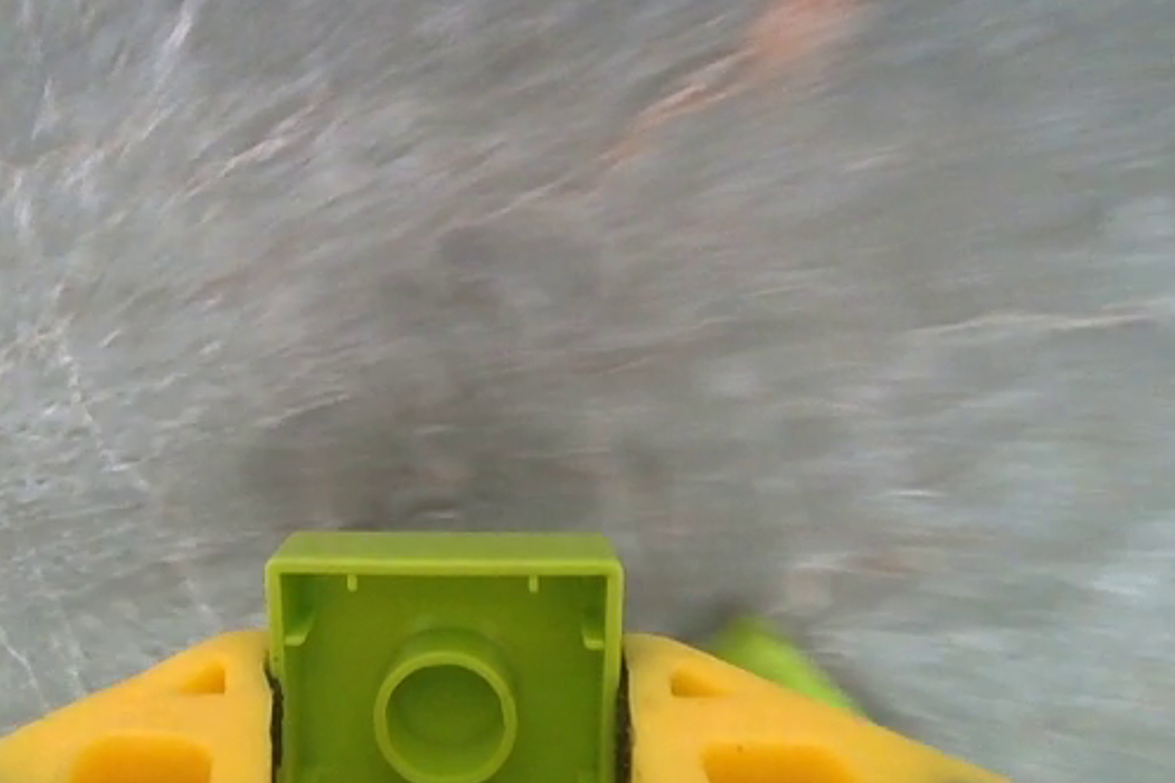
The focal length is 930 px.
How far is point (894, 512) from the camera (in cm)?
12.1
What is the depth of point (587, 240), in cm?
12.1
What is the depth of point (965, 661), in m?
0.122
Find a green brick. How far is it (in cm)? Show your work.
Pixel: (443, 661)
Endpoints: (282, 723), (613, 723)
Apparent size = 613 - 282 = 331 px
True size ≈ 2.6 cm
Depth = focal length × true size / apparent size = 930 × 2.6 / 331 = 7.3 cm
